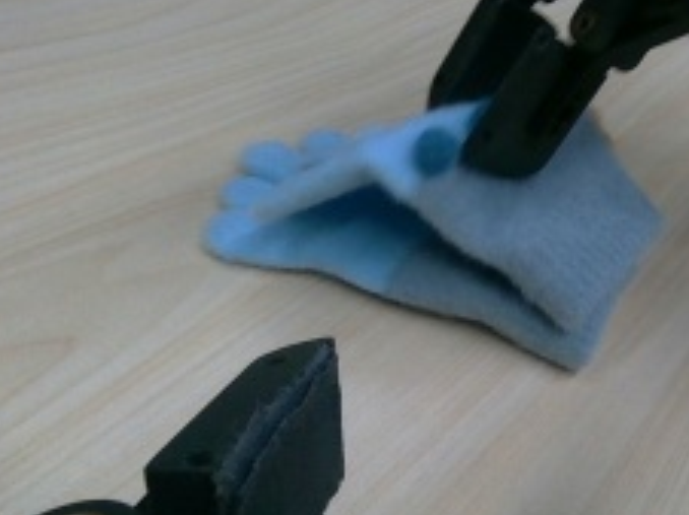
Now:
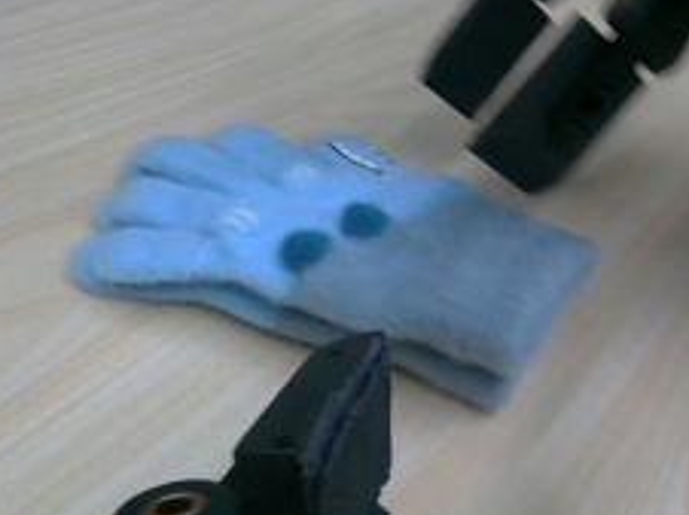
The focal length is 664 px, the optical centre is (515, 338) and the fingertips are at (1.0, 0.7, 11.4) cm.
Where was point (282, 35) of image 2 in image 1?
[354, 48]
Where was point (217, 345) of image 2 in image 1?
[333, 308]
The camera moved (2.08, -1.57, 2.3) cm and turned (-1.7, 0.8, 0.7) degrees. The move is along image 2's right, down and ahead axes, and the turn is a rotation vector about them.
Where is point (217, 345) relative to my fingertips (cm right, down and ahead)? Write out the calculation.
Match in image 1: (333, 308)
Lens distortion: small
With the camera's turn undone = (333, 308) rotated by (1.7, -0.8, -0.7) degrees = (322, 290)
Shift in x = 322 - 217 = 105 px
Pixels from centre = 322 - 515 = -193 px
Depth = (focal length * move right - pixels from centre * move ahead) / shift = (664 * 2.08 - (-193) * 2.3) / 105 = (1381.12 - (-443.9)) / 105 = 1825.02 / 105 = 17.4 cm
Right of the camera = (x - centre x) * depth / focal length = (217 - 515) * 17.4 / 664 = -7.8 cm
Down from the camera = (y - centre y) * depth / focal length = (345 - 338) * 17.4 / 664 = 0.2 cm
Offset = (right, down, depth) - fingertips = (-7.8, 0.2, 17.4) - (1.0, 0.7, 11.4) = (-8.8, -0.5, 6.0) cm
Is that point where the fingertips would close? no
